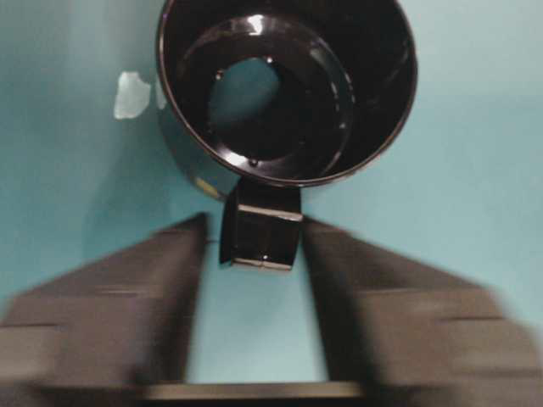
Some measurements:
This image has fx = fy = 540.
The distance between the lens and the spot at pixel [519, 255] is 21.6 cm.
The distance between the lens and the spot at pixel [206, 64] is 19.5 cm.
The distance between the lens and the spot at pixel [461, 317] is 8.2 cm.
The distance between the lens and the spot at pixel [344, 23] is 18.1 cm.
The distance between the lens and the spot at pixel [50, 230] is 18.6 cm.
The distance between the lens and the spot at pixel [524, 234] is 21.8 cm.
